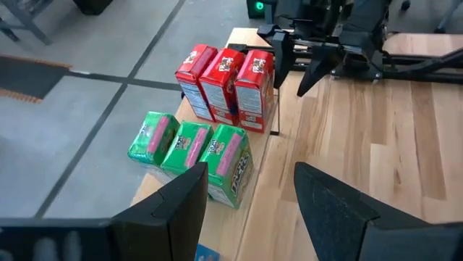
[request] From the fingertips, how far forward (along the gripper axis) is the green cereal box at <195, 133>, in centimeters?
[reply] 18 cm
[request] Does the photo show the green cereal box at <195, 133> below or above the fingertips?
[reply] Above
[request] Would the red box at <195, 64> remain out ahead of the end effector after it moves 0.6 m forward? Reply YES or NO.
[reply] NO
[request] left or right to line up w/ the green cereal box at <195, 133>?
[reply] Left
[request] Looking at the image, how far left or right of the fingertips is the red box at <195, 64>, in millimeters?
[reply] Left 69 mm
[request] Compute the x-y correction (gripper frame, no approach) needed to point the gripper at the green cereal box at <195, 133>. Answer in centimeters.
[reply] Left 6 cm / down 5 cm
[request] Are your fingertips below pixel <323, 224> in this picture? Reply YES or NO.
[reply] NO
